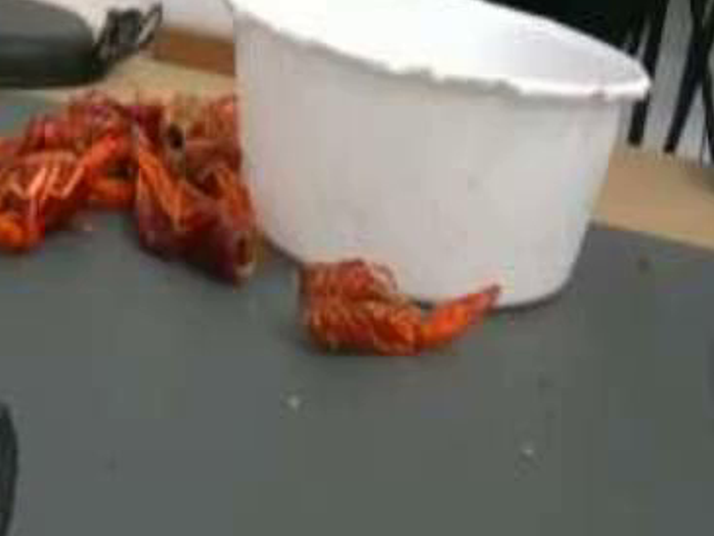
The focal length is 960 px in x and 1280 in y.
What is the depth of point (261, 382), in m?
0.37
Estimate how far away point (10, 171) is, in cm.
44.7
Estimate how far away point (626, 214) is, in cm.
64.9
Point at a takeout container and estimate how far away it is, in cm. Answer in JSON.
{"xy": [427, 130], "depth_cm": 41.7}
